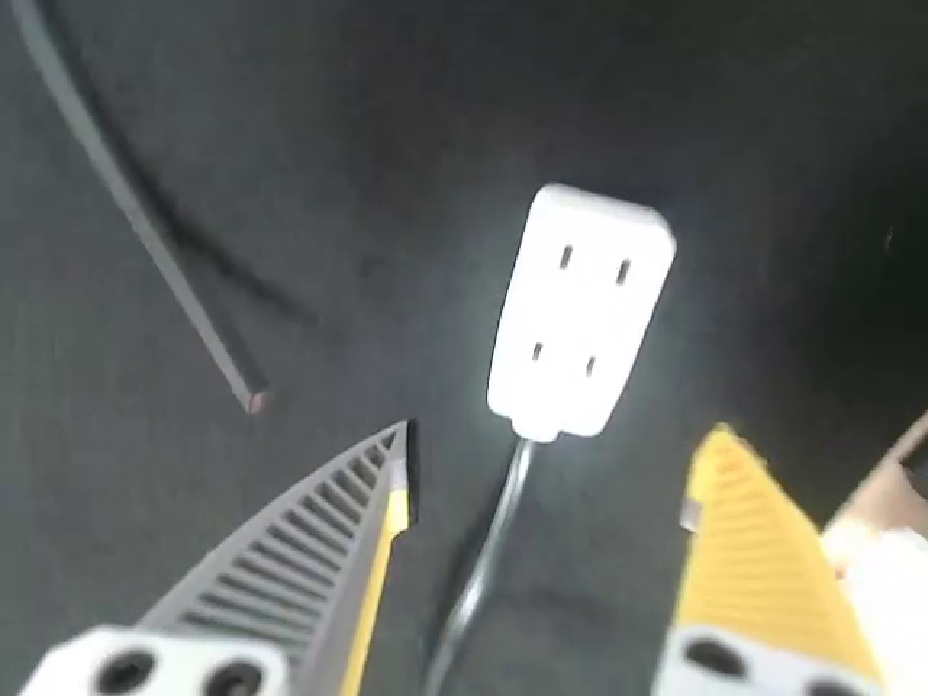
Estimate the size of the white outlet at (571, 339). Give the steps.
Physical size ≈ 5.9 cm
Edges: (544, 441), (610, 199)
Size in pixels = sqrt((610 - 544)^2 + (441 - 199)^2) = 251 px
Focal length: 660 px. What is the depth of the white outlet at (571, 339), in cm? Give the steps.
Distance from the camera = focal length * physical size / size in pixels = 660 * 5.9 / 251 = 15.5 cm
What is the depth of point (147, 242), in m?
0.17
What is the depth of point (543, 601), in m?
0.20
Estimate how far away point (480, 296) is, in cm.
16.6
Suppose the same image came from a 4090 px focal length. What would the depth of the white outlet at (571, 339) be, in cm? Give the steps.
Distance from the camera = focal length * physical size / size in pixels = 4090 * 5.9 / 251 = 96.1 cm
